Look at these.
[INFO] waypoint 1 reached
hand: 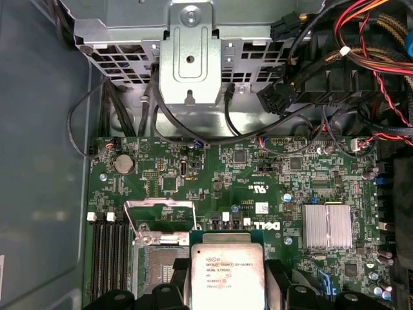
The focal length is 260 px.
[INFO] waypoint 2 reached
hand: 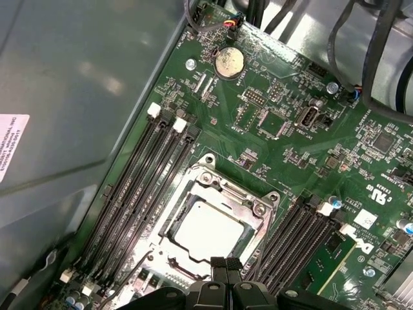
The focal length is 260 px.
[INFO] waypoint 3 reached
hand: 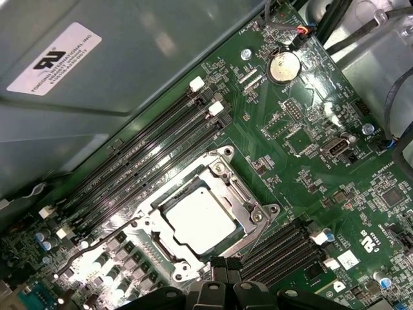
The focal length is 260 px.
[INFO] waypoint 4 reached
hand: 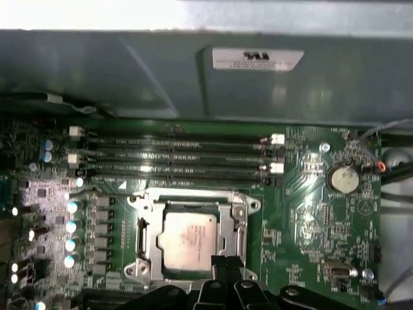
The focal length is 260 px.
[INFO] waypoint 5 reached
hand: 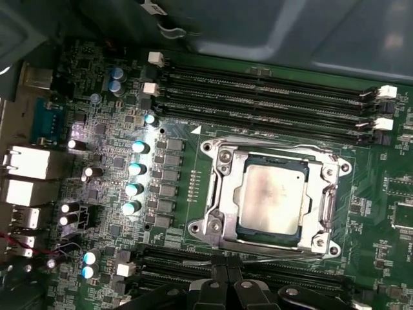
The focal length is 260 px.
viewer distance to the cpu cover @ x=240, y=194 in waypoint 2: 18.7 cm
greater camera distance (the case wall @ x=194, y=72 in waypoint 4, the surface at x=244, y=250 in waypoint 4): the surface at x=244, y=250 in waypoint 4
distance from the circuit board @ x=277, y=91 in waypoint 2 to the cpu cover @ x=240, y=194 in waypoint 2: 7.9 cm
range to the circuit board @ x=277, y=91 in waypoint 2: 18.1 cm
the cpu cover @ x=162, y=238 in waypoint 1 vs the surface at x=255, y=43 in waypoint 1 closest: the surface at x=255, y=43 in waypoint 1
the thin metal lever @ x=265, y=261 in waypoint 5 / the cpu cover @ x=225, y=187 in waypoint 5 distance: 5.6 cm
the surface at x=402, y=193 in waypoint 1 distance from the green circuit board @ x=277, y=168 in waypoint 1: 11.0 cm
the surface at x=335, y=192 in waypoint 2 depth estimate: 18.7 cm
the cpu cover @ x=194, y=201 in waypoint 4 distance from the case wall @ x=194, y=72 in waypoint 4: 11.4 cm
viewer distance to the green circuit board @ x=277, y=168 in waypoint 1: 26.8 cm
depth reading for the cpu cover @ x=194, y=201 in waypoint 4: 19.6 cm
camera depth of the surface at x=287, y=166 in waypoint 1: 26.7 cm
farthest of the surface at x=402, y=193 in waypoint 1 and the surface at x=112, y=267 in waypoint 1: the surface at x=112, y=267 in waypoint 1
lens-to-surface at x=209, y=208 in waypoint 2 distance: 18.9 cm
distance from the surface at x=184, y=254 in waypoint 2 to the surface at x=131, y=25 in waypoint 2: 15.7 cm
